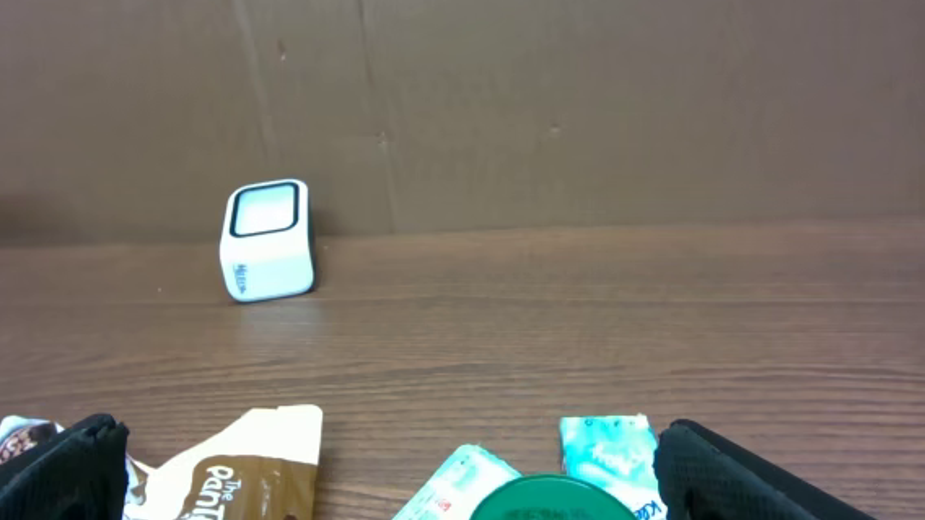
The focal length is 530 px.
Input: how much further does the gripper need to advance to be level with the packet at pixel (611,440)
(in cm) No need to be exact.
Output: 15cm more.
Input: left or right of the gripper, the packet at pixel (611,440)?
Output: The packet at pixel (611,440)? right.
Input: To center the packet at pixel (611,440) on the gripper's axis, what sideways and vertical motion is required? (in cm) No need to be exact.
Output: The gripper should go 11cm right and 14cm down.
